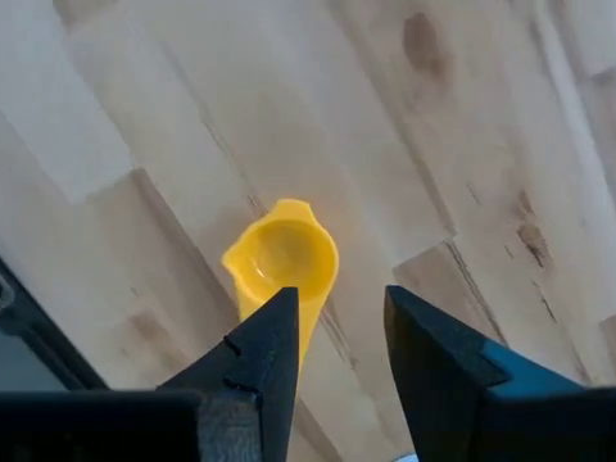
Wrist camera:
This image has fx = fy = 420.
### teleop check: sideways distance from claw to the yellow cup seen at x=282, y=258? (Unit: centimeters) Use signs: + is right.
-2.3

### How far forward, along the gripper's axis, is the yellow cup seen at x=282, y=258 from the tips of the jaws? (Unit: centimeters)
10.7

